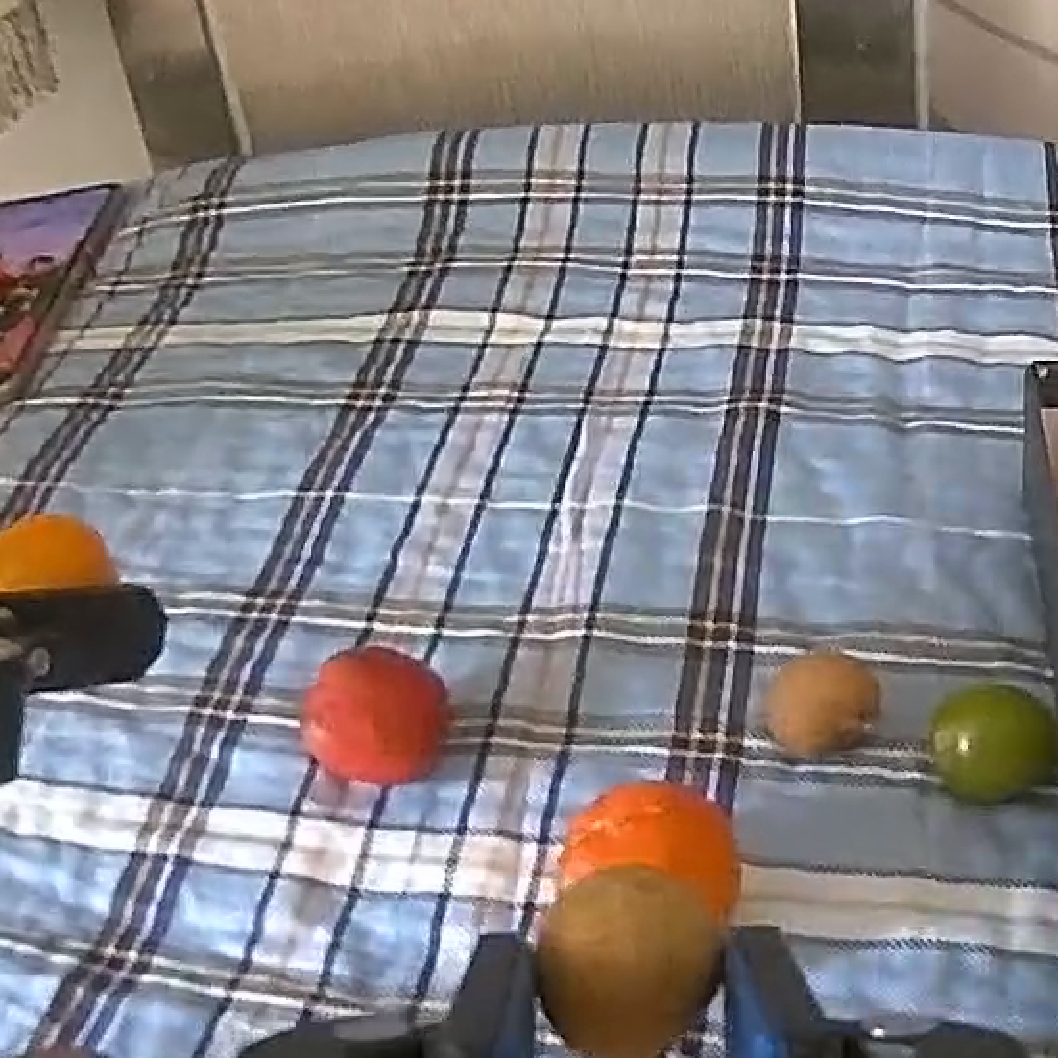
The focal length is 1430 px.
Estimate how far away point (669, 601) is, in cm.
37.3
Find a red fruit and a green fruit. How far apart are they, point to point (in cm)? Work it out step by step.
Red fruit: at (377, 707), depth ≈ 32.4 cm
Green fruit: at (995, 742), depth ≈ 30.5 cm
Difference in the image plane ≈ 13.8 cm
Depth difference = 32.4 − 30.5 = 1.9 cm
Straight-line distance = √(difference in the image plane² + depth difference²) = √(13.8² + 1.9²) = 13.9 cm
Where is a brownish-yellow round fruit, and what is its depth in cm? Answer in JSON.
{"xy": [632, 949], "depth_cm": 13.4}
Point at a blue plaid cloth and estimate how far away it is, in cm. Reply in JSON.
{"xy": [600, 421], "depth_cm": 43.8}
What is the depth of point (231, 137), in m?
0.678
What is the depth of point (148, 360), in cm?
49.7
